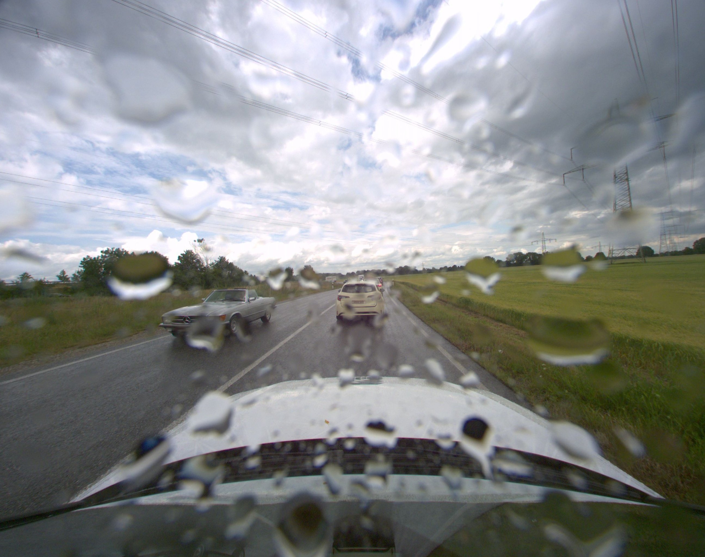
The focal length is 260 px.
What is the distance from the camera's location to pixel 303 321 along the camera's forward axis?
972 centimetres

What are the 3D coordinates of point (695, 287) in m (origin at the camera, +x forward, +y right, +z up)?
(18.21, 23.31, -0.74)

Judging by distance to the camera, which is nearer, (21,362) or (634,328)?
(21,362)

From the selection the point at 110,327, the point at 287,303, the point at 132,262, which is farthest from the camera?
the point at 132,262

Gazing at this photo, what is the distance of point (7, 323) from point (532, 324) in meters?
19.0

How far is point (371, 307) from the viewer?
28.9 ft

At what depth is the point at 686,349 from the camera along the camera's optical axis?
5.24m

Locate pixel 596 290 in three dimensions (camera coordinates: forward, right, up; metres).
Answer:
(20.41, 18.48, -1.01)

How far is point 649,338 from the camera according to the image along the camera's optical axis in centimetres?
628

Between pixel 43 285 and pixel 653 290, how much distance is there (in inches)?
2852

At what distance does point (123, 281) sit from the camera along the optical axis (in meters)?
61.0

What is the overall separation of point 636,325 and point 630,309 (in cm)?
412

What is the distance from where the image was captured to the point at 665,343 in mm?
5709

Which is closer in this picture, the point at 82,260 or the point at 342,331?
the point at 342,331

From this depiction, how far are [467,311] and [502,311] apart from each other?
3.37m

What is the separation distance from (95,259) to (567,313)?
84.3 m

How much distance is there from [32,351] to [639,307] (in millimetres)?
20763

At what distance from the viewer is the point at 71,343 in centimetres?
753

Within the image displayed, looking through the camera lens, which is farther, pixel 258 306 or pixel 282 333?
pixel 258 306

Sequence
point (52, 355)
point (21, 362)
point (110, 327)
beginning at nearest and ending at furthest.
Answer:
point (21, 362), point (52, 355), point (110, 327)

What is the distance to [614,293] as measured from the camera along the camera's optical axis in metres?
17.5

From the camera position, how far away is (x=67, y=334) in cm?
859

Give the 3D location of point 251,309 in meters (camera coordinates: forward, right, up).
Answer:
(8.27, -3.32, -0.99)
